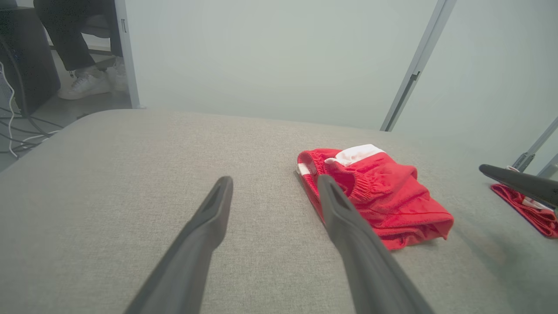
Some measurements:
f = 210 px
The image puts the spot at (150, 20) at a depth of 60.8 centimetres.
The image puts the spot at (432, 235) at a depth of 24.8 centimetres.
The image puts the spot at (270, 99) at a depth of 78.6 centimetres.
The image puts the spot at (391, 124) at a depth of 90.3 centimetres.
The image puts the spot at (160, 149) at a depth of 32.1 centimetres.
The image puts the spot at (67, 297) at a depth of 16.0 centimetres.
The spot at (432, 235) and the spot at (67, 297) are 36.2 centimetres apart.
